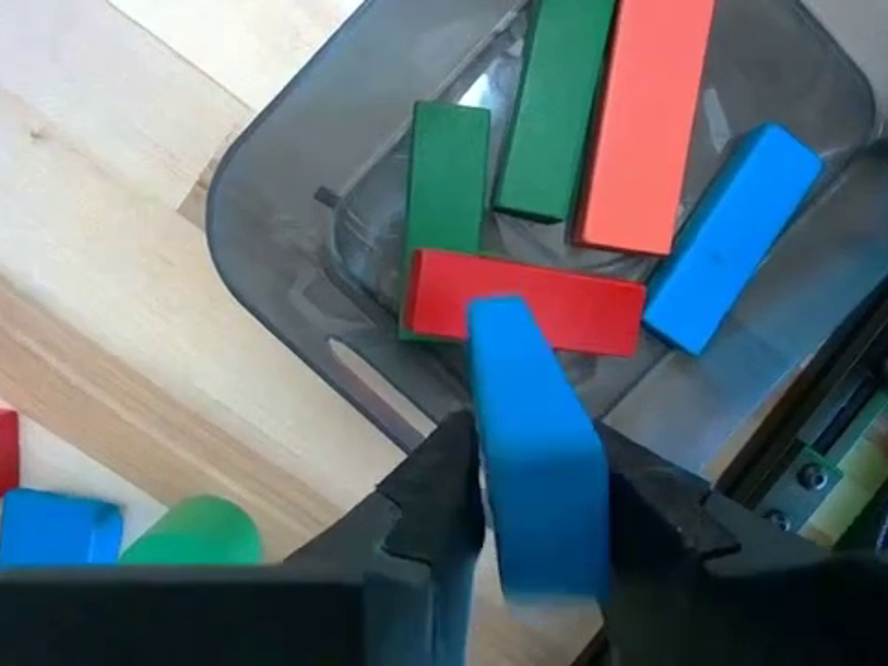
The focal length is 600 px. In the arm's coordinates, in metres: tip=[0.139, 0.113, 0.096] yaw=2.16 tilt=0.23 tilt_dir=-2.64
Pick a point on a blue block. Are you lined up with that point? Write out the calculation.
Blue block: pixel (533, 435)
Spot straight below the gripper: (526, 439)
Error right in the picture ≈ -0.002 m
Error up in the picture ≈ 0.009 m
Picture right, in the arm's axes = (cos(yaw), sin(yaw)) = (cos(2.16), sin(2.16)) = (-0.556, 0.831)
Picture up, in the arm's axes = (-sin(yaw), cos(yaw)) = (-0.831, -0.556)
Move = error right * picture right + error up * picture up = -0.002 * (-0.556, 0.831) + 0.009 * (-0.831, -0.556) = (-0.006, -0.007) m
Goal = tip + move = (0.139, 0.113) + (-0.006, -0.007) = (0.133, 0.106) m
Distance to move = sqrt((-0.006)^2 + (-0.007)^2) = 0.009 m
Lined up (within 0.02 m)? 0.009 < 0.02, so yes
